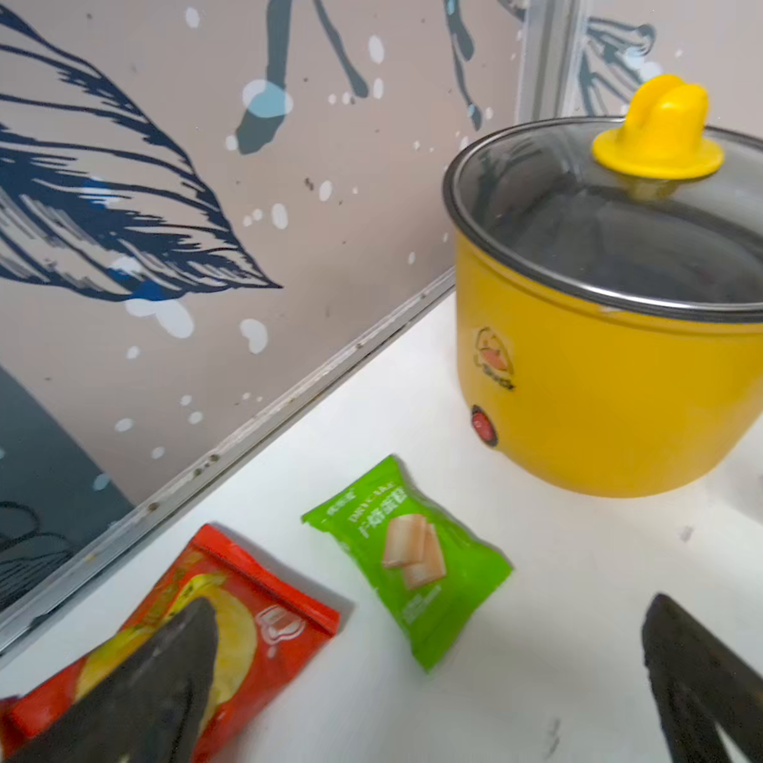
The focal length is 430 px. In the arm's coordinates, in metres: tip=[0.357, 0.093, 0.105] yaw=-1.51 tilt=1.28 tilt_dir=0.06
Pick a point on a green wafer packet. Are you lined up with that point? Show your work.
Green wafer packet: at (409, 562)
Going straight down, the gripper lands at: (426, 713)
Error right in the picture: about -0.007 m
Error up in the picture: about 0.048 m
Picture right, in the arm's axes = (cos(yaw), sin(yaw)) = (cos(-1.51), sin(-1.51)) = (0.061, -0.998)
Picture up, in the arm's axes = (-sin(yaw), cos(yaw)) = (0.998, 0.061)
Move = error right * picture right + error up * picture up = -0.007 * (0.061, -0.998) + 0.048 * (0.998, 0.061) = (0.047, 0.010) m
Target = tip + move = (0.357, 0.093) + (0.047, 0.010) = (0.404, 0.103) m
Distance to move = sqrt(0.047^2 + 0.010^2) = 0.048 m
Lined up (within 0.02 m)? 0.048 >= 0.02, so no
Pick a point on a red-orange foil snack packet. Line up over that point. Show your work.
Red-orange foil snack packet: at (281, 594)
Going straight down, the gripper lands at: (426, 713)
Error right in the picture: about -0.062 m
Error up in the picture: about 0.039 m
Picture right, in the arm's axes = (cos(yaw), sin(yaw)) = (cos(-1.51), sin(-1.51)) = (0.061, -0.998)
Picture up, in the arm's axes = (-sin(yaw), cos(yaw)) = (0.998, 0.061)
Move = error right * picture right + error up * picture up = -0.062 * (0.061, -0.998) + 0.039 * (0.998, 0.061) = (0.035, 0.064) m
Target = tip + move = (0.357, 0.093) + (0.035, 0.064) = (0.392, 0.157) m
Distance to move = sqrt(0.035^2 + 0.064^2) = 0.073 m
Lined up to begin with (within 0.02 m)? 0.073 >= 0.02, so no
